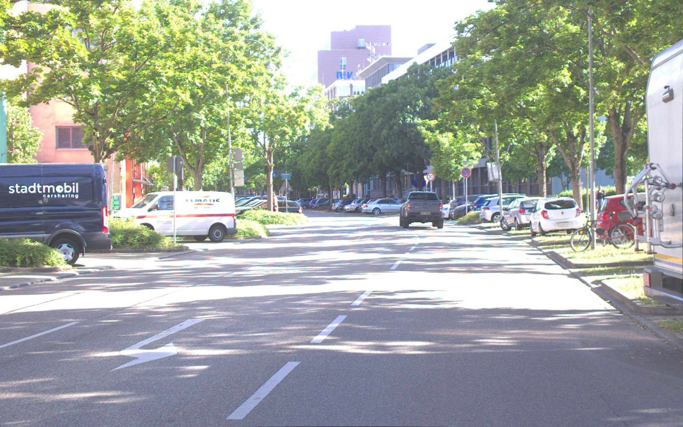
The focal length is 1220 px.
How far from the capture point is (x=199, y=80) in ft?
117

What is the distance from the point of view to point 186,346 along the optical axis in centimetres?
1292

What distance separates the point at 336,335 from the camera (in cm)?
1355

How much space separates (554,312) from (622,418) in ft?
26.0

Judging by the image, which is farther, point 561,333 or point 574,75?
point 574,75

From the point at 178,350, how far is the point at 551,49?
2958 cm

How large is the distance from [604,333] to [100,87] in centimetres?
2380

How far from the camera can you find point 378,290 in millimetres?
20049

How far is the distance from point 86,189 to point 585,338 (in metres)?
18.2

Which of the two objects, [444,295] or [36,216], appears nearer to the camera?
[444,295]

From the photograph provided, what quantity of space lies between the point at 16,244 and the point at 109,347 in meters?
14.9

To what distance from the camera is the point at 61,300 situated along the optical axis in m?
19.9

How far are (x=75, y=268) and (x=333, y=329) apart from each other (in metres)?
14.5

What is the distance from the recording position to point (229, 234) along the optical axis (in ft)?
156

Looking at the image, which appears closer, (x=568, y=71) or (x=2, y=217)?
(x=2, y=217)

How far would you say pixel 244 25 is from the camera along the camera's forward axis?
51.9 m

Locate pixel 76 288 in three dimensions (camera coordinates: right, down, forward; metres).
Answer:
(-4.80, 1.45, 22.31)

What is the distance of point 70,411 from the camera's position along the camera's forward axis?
8.89 meters

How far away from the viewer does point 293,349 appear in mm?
12342

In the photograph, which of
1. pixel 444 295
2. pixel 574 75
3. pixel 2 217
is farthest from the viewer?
pixel 574 75

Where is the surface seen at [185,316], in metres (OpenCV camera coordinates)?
(-2.09, 1.45, 16.61)

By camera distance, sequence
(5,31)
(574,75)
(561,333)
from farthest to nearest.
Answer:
1. (574,75)
2. (5,31)
3. (561,333)

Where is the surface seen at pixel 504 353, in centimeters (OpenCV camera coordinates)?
(163, 142, 1203)
